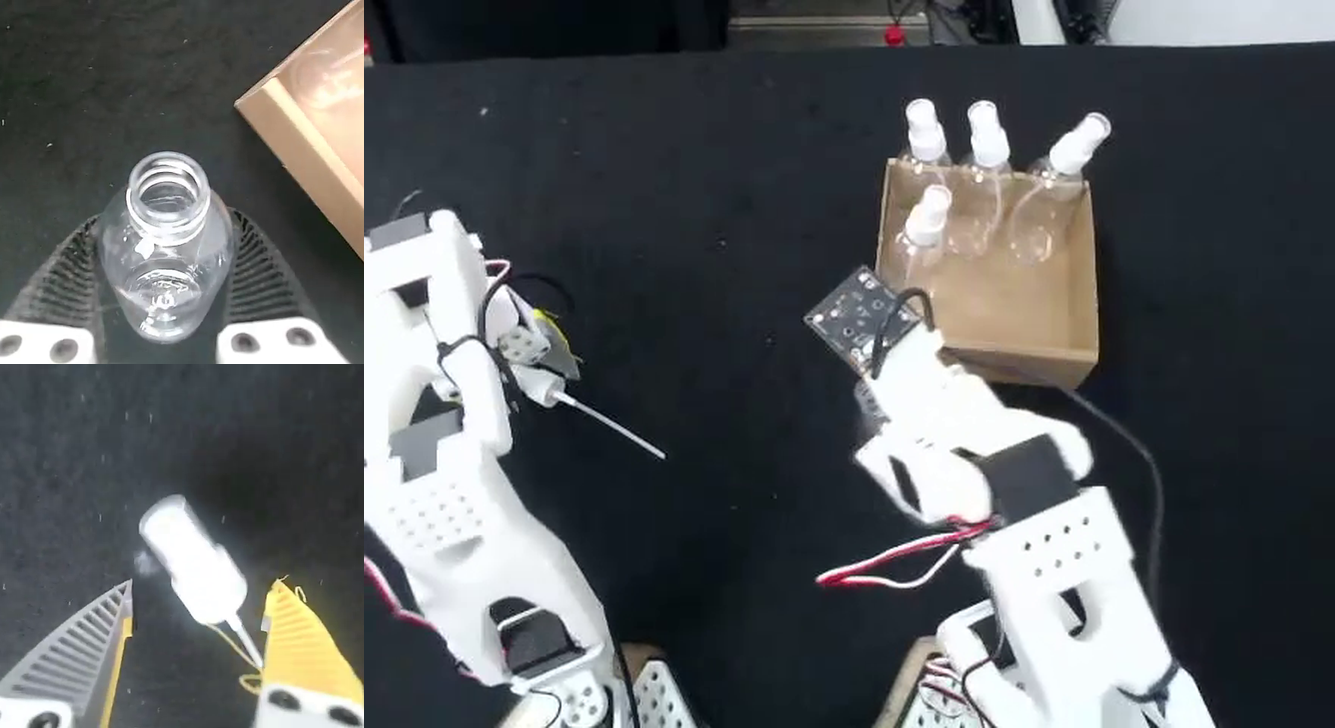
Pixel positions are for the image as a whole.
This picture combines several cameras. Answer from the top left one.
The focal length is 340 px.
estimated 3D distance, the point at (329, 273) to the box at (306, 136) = 11.3 centimetres
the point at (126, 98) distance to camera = 20.7 centimetres
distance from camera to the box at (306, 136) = 16.1 centimetres
